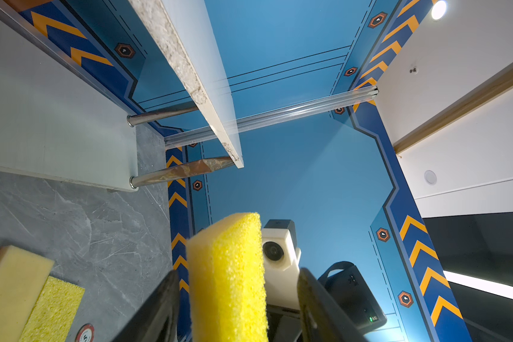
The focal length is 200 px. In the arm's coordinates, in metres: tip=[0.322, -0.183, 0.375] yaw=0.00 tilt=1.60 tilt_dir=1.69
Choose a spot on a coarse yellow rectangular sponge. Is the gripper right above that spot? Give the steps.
Coarse yellow rectangular sponge: pixel (45, 331)
Spot straight below the gripper: left of the image
Gap right in the image: about 0.176 m
Gap up in the image: about 0.144 m
Image right, in the arm's axes = (cos(yaw), sin(yaw)) = (cos(0.00), sin(0.00)) = (1.000, 0.000)
Image up, in the arm's axes = (-sin(yaw), cos(yaw)) = (0.000, 1.000)
Move = gap right * image right + gap up * image up = 0.176 * (1.000, 0.000) + 0.144 * (0.000, 1.000) = (0.176, 0.144) m
New position = tip + move = (0.322, -0.183) + (0.176, 0.144) = (0.498, -0.039) m
Length of the move = sqrt(0.176^2 + 0.144^2) = 0.227 m
Lined up (within 0.02 m)? 0.227 >= 0.02, so no
